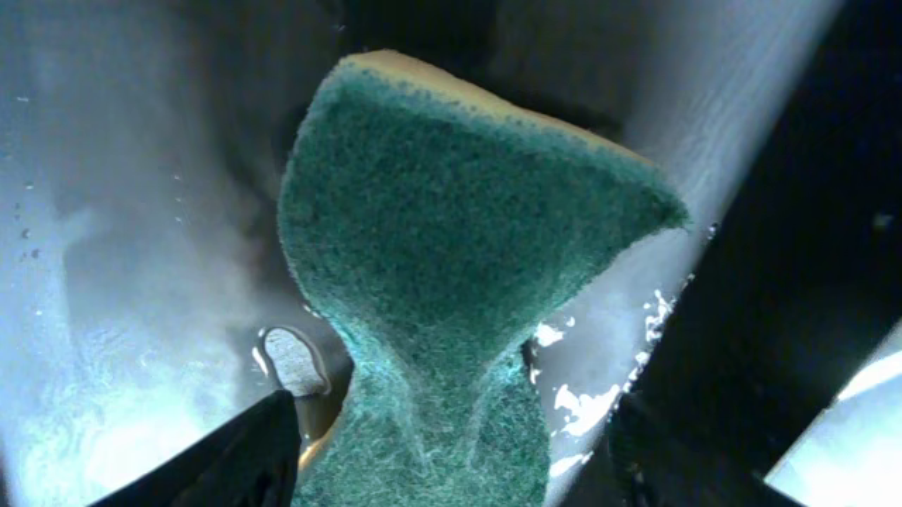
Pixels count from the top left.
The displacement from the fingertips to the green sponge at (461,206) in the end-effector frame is 0.2 cm right, 4.9 cm up and 0.6 cm back.
